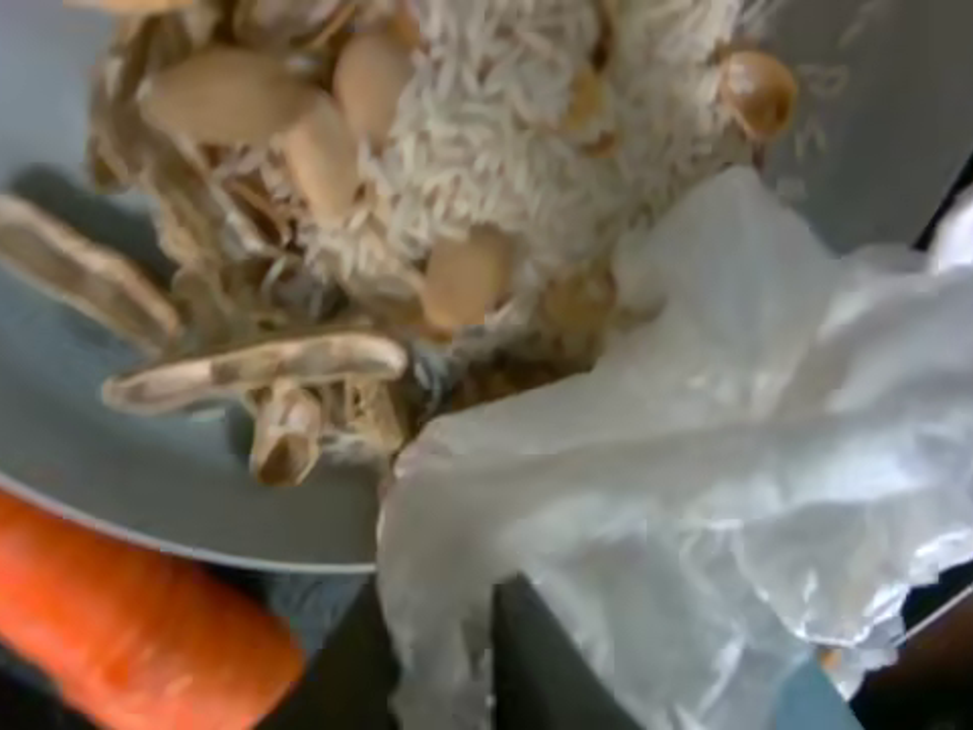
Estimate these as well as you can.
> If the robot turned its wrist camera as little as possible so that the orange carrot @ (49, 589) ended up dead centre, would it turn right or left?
Left.
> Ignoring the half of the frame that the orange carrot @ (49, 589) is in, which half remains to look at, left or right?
Right.
